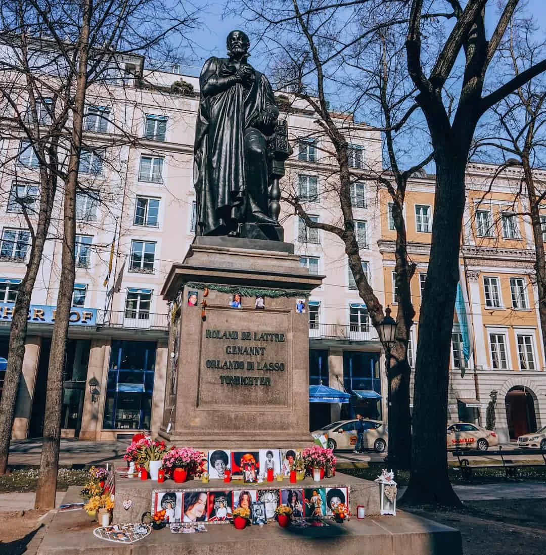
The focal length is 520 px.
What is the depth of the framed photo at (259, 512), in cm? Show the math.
Edges: (257, 501), (259, 525)
True size ≈ 26.9 cm
Apparent size = sqrt((259 - 257)^2 + (525 - 501)^2) = 24 px
Depth = focal length * true size / apparent size = 520 * 26.9 / 24 = 582.8 cm
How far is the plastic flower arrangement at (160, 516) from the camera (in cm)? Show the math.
Edges: (152, 517), (167, 517)
True size ≈ 15.3 cm
Apparent size = 167 - 152 = 15 px
Depth = focal length * true size / apparent size = 520 * 15.3 / 15 = 530.4 cm
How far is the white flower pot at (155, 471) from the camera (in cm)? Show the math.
Edges: (156, 460), (154, 480)
True size ≈ 23.5 cm
Apparent size = sqrt((156 - 154)^2 + (480 - 460)^2) = 20 px
Depth = focal length * true size / apparent size = 520 * 23.5 / 20 = 611.0 cm
